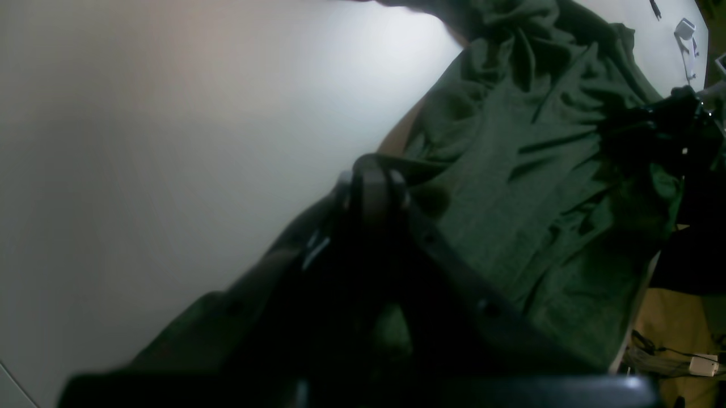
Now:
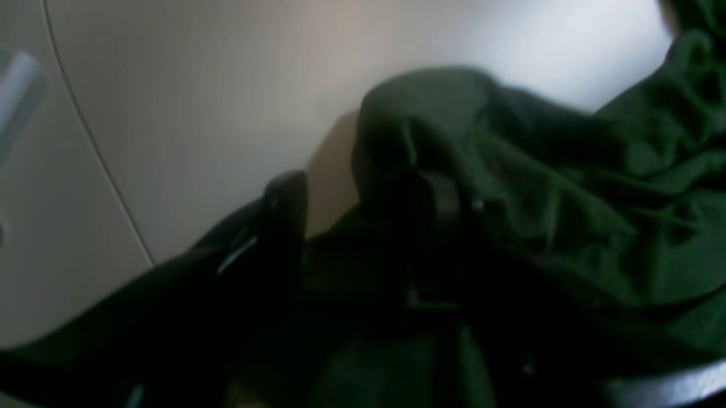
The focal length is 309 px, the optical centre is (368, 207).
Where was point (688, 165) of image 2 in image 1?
[457, 157]
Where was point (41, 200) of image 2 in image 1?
out of view
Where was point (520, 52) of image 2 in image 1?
[326, 81]
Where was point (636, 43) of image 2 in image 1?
[418, 62]
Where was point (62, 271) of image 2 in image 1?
out of view
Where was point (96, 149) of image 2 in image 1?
out of view
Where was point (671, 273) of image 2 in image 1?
[455, 237]
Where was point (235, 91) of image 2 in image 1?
[34, 157]
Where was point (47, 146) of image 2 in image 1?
out of view
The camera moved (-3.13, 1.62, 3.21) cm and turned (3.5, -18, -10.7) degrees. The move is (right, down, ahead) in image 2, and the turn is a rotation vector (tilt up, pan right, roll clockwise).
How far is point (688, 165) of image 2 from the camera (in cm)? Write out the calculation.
In image 1: (457, 157)
Lens distortion: small
Corrected for the turn = (457, 157) rotated by (-3.5, 18, 10.7) degrees = (583, 200)
Parallax in x = 583 − 688 = -105 px
Pixels from centre = 583 − 368 = 215 px
Depth = (focal length × move right − pixels from centre × move ahead) ÷ parallax = (309 × (-3.13) − 215 × 3.21) ÷ (-105) = (-967.17 − 690.15) ÷ (-105) = -1657.32 ÷ (-105) = 15.8 cm
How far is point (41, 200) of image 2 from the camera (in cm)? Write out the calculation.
In image 1: out of view, so can't triangulate
Depth ≈ 11.4 cm
